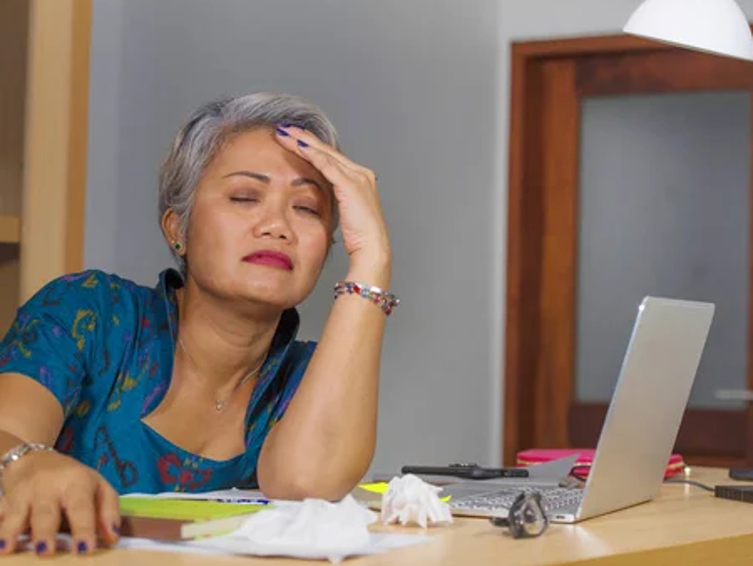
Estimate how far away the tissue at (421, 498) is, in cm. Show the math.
Edges: (380, 506), (450, 506)
Actual size parallel to the image plane ≈ 6.4 cm
Apparent size = 450 - 380 = 70 px
Focal length ≈ 1350 px
Distance from the camera = focal length · actual size / apparent size = 1350 · 6.4 / 70 = 123.4 cm
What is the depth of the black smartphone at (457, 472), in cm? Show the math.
Edges: (400, 472), (528, 472)
Actual size parallel to the image plane ≈ 17.9 cm
Apparent size = 528 - 400 = 128 px
Distance from the camera = focal length · actual size / apparent size = 1350 · 17.9 / 128 = 188.8 cm
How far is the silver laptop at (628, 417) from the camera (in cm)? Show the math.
Edges: (487, 517), (714, 304)
Actual size parallel to the image plane ≈ 33.0 cm
Apparent size = √((714 - 487)² + (517 - 304)²) = 311 px
Distance from the camera = focal length · actual size / apparent size = 1350 · 33.0 / 311 = 143.2 cm
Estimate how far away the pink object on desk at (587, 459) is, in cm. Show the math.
Edges: (516, 462), (685, 464)
Actual size parallel to the image plane ≈ 26.1 cm
Apparent size = √((685 - 516)² + (464 - 462)²) = 169 px
Distance from the camera = focal length · actual size / apparent size = 1350 · 26.1 / 169 = 208.5 cm
